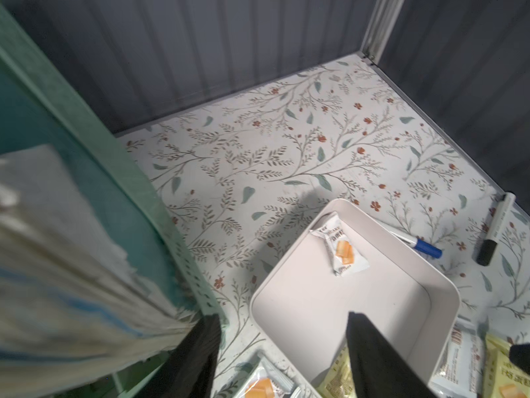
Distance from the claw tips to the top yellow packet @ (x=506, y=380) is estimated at 0.354 m.
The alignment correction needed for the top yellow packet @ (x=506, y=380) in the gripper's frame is 0.271 m right and 0.213 m down.
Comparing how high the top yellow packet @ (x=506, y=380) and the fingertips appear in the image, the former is lower.
